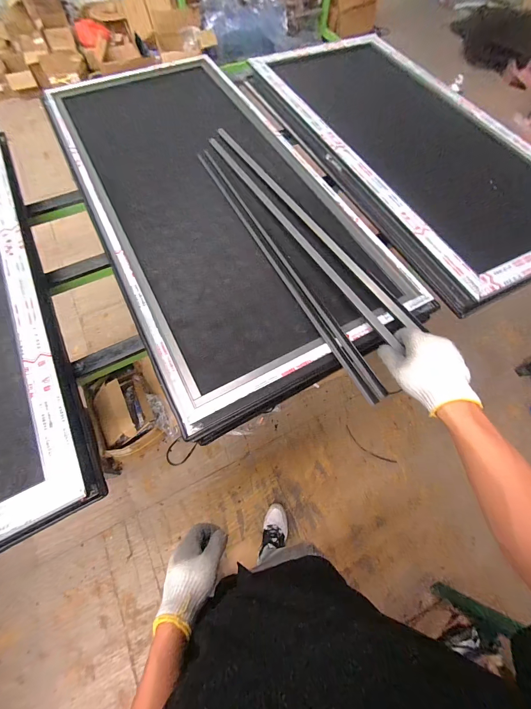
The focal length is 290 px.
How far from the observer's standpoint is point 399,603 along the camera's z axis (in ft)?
4.074

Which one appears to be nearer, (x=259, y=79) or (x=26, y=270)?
(x=26, y=270)

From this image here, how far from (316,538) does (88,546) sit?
1013 mm

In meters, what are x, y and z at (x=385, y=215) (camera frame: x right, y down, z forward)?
(0.315, -0.363, 0.760)

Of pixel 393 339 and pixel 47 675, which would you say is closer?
pixel 393 339

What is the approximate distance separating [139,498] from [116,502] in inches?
3.91

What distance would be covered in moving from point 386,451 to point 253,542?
0.793m

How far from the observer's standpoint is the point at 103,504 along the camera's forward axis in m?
1.340

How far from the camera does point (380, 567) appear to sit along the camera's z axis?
1.308 m

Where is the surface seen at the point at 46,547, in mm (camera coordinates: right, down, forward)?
(-941, 830, 1251)

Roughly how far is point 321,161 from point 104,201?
0.633 m

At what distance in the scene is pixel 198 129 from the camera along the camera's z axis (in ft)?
2.792

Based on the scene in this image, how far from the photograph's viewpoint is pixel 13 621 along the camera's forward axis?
3.744 feet

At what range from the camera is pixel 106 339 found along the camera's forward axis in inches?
71.35

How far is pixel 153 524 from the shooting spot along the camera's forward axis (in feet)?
4.417

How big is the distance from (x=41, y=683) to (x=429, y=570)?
157.1cm

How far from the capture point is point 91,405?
1386 mm

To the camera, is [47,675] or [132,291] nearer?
[132,291]

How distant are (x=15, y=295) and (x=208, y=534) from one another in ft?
2.024

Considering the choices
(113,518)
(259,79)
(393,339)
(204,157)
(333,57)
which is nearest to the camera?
(393,339)

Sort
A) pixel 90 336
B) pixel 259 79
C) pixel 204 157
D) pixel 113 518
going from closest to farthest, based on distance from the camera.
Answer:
1. pixel 204 157
2. pixel 259 79
3. pixel 113 518
4. pixel 90 336

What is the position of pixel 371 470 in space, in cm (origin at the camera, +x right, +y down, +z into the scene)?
(54.1, 59.0, 148.6)

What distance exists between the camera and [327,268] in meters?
0.594
